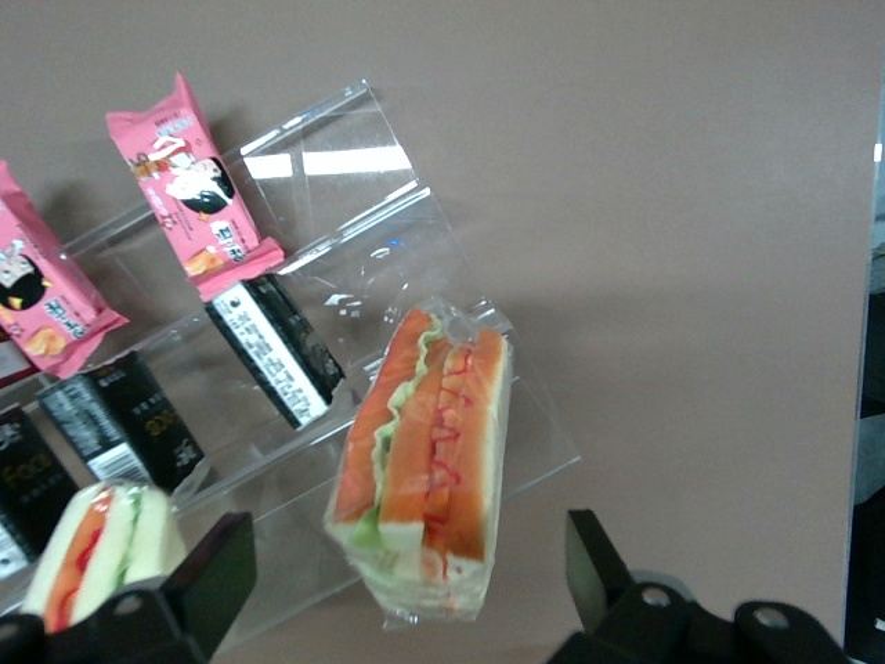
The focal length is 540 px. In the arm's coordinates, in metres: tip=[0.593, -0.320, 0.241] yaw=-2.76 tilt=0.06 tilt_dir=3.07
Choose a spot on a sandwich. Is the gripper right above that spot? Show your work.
Sandwich: at (423, 472)
Spot straight below the gripper: (415, 515)
Offset right in the image ≈ 0.002 m
Offset up in the image ≈ 0.009 m
Image right, in the arm's axes = (cos(yaw), sin(yaw)) = (cos(-2.76), sin(-2.76)) = (-0.928, -0.372)
Image up, in the arm's axes = (-sin(yaw), cos(yaw)) = (0.372, -0.928)
Move = offset right * image right + offset up * image up = 0.002 * (-0.928, -0.372) + 0.009 * (0.372, -0.928) = (0.001, -0.009) m
Target = tip + move = (0.593, -0.320) + (0.001, -0.009) = (0.594, -0.329) m
Length of the move = sqrt(0.001^2 + (-0.009)^2) = 0.009 m
Lined up (within 0.02 m)? 0.009 < 0.02, so yes
